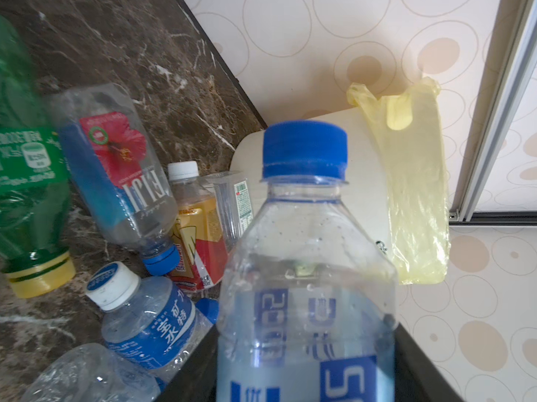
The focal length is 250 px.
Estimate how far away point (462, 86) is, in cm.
41.5
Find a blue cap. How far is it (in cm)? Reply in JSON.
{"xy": [304, 146], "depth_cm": 8.0}
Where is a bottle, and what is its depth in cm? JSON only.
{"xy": [328, 345], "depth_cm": 6.3}
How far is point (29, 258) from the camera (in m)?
0.154
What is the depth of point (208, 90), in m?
0.362
